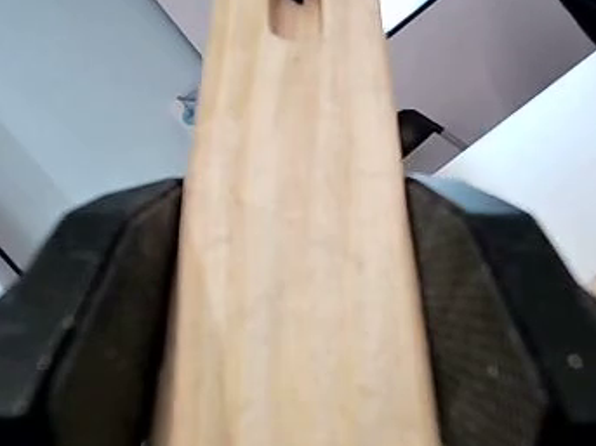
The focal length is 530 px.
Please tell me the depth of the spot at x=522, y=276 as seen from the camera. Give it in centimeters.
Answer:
~6 cm
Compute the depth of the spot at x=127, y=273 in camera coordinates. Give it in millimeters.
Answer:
~67 mm
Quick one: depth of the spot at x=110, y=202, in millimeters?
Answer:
~77 mm
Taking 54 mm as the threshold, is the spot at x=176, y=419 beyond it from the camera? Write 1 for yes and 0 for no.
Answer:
1
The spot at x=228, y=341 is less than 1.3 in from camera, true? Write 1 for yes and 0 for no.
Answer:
0
